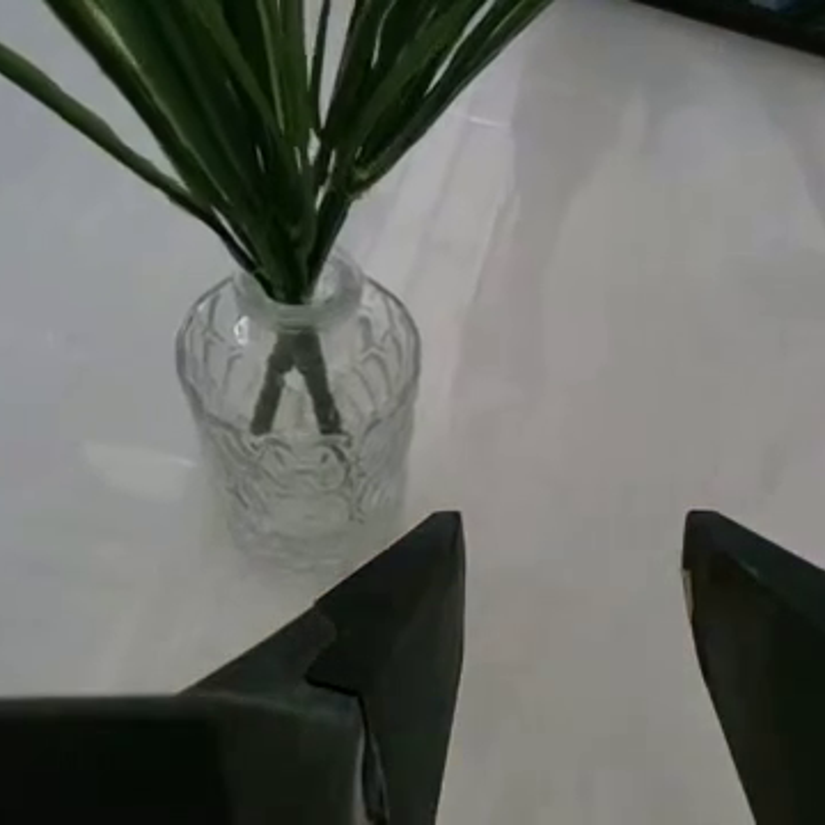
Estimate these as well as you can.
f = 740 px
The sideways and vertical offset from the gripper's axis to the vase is 6.1 cm to the left and 0.5 cm up.
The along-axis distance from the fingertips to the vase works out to 7.9 cm.
